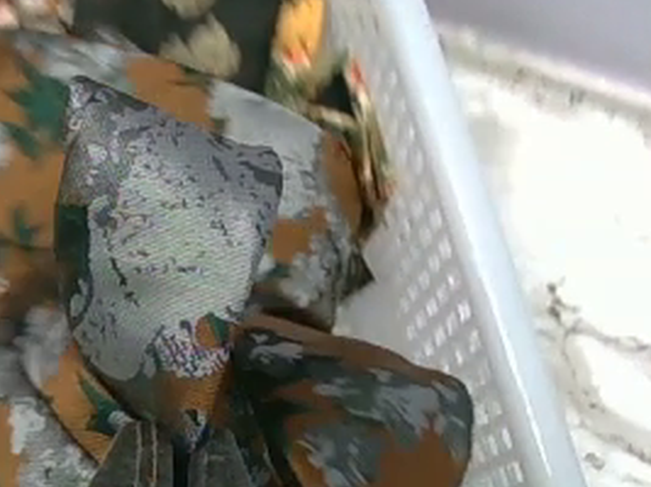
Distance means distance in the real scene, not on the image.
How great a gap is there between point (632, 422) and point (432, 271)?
0.114 meters

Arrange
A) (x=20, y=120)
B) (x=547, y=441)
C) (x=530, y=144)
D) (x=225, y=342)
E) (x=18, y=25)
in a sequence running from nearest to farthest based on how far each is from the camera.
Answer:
(x=225, y=342)
(x=547, y=441)
(x=20, y=120)
(x=18, y=25)
(x=530, y=144)

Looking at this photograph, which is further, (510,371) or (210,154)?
(510,371)

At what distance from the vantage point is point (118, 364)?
136 mm

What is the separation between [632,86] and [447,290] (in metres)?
0.159

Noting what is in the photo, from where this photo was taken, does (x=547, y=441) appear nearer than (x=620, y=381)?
Yes

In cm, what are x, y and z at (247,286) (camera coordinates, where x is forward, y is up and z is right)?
(13.2, -0.6, -1.1)

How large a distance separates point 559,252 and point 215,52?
0.160 meters

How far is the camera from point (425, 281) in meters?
0.337

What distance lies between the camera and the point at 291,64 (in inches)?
14.81

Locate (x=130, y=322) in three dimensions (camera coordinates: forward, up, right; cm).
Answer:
(13.4, -1.1, -2.8)

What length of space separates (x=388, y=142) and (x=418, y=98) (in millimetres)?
34

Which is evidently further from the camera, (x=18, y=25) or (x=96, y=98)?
(x=18, y=25)

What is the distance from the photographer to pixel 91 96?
0.141m

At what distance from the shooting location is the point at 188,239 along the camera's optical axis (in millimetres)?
133

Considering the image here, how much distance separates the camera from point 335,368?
0.161m

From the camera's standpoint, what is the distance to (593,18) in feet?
1.292

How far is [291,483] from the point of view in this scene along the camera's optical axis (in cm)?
14.2

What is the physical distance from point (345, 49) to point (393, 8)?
49 mm

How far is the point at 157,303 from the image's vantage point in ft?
0.435

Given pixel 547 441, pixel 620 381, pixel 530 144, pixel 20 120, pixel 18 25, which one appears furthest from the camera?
pixel 530 144

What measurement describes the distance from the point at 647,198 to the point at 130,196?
312 millimetres

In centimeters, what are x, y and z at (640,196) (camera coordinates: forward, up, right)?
(40.6, 1.9, 12.7)
